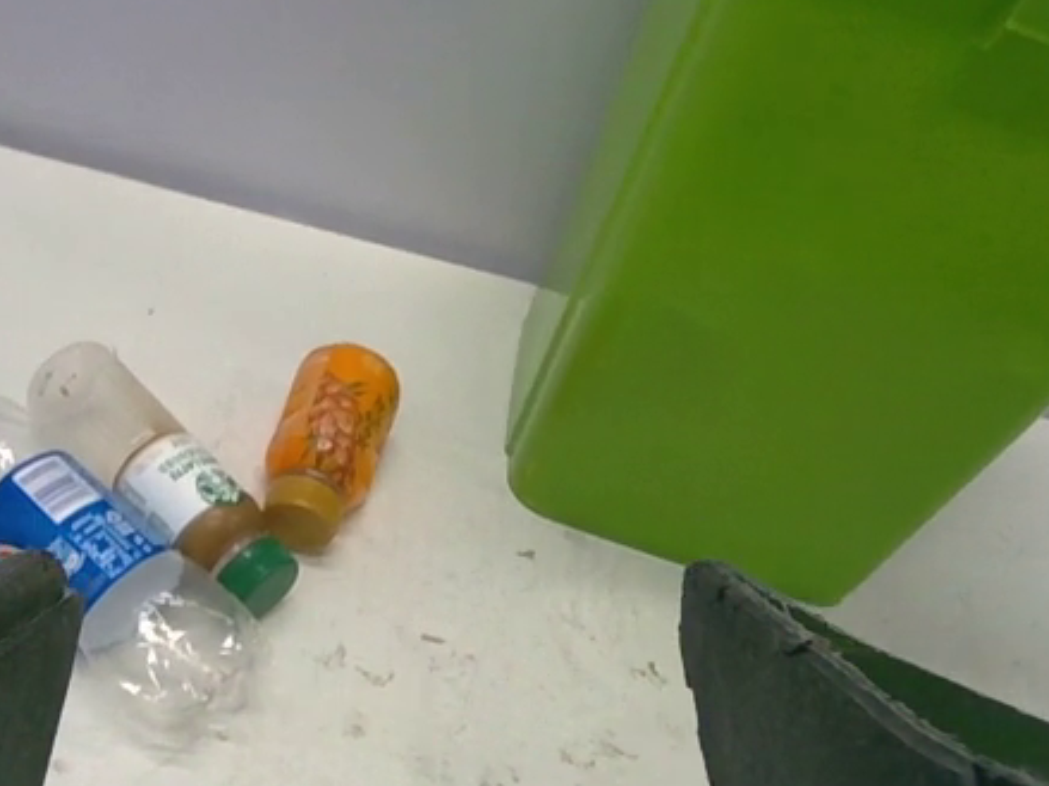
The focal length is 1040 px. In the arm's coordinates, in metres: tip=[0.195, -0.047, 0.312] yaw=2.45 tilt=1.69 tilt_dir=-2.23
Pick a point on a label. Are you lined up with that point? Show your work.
Label: at (178, 481)
Going straight down, the gripper lands: below the image
Error right in the image: about -0.037 m
Error up in the image: about 0.253 m
Image right, in the arm's axes = (cos(yaw), sin(yaw)) = (cos(2.45), sin(2.45)) = (-0.770, 0.638)
Image up, in the arm's axes = (-sin(yaw), cos(yaw)) = (-0.638, -0.770)
Move = error right * image right + error up * image up = -0.037 * (-0.770, 0.638) + 0.253 * (-0.638, -0.770) = (-0.133, -0.218) m
Target = tip + move = (0.195, -0.047) + (-0.133, -0.218) = (0.062, -0.265) m
Distance to move = sqrt((-0.133)^2 + (-0.218)^2) = 0.255 m
Lined up (within 0.02 m)? 0.255 >= 0.02, so no
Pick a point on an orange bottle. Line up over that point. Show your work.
Orange bottle: at (340, 409)
Going straight down, the gripper lands: below the image
Error right in the image: about 0.038 m
Error up in the image: about 0.317 m
Image right, in the arm's axes = (cos(yaw), sin(yaw)) = (cos(2.45), sin(2.45)) = (-0.770, 0.638)
Image up, in the arm's axes = (-sin(yaw), cos(yaw)) = (-0.638, -0.770)
Move = error right * image right + error up * image up = 0.038 * (-0.770, 0.638) + 0.317 * (-0.638, -0.770) = (-0.232, -0.220) m
Target = tip + move = (0.195, -0.047) + (-0.232, -0.220) = (-0.037, -0.267) m
Distance to move = sqrt((-0.232)^2 + (-0.220)^2) = 0.320 m
Lined up before moving (within 0.02 m)? 0.320 >= 0.02, so no
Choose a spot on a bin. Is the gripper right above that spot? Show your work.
Bin: at (985, 80)
Going straight down, the gripper lands: below the image
Error right in the image: about 0.236 m
Error up in the image: about 0.299 m
Image right, in the arm's axes = (cos(yaw), sin(yaw)) = (cos(2.45), sin(2.45)) = (-0.770, 0.638)
Image up, in the arm's axes = (-sin(yaw), cos(yaw)) = (-0.638, -0.770)
Move = error right * image right + error up * image up = 0.236 * (-0.770, 0.638) + 0.299 * (-0.638, -0.770) = (-0.372, -0.080) m
Target = tip + move = (0.195, -0.047) + (-0.372, -0.080) = (-0.177, -0.127) m
Distance to move = sqrt((-0.372)^2 + (-0.080)^2) = 0.381 m
Lined up (within 0.02 m)? 0.381 >= 0.02, so no
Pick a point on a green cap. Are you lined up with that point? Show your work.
Green cap: at (261, 574)
Going straight down, the gripper lands: below the image
Error right in the image: about 0.010 m
Error up in the image: about 0.216 m
Image right, in the arm's axes = (cos(yaw), sin(yaw)) = (cos(2.45), sin(2.45)) = (-0.770, 0.638)
Image up, in the arm's axes = (-sin(yaw), cos(yaw)) = (-0.638, -0.770)
Move = error right * image right + error up * image up = 0.010 * (-0.770, 0.638) + 0.216 * (-0.638, -0.770) = (-0.146, -0.160) m
Target = tip + move = (0.195, -0.047) + (-0.146, -0.160) = (0.049, -0.207) m
Distance to move = sqrt((-0.146)^2 + (-0.160)^2) = 0.217 m
Lined up (within 0.02 m)? 0.217 >= 0.02, so no
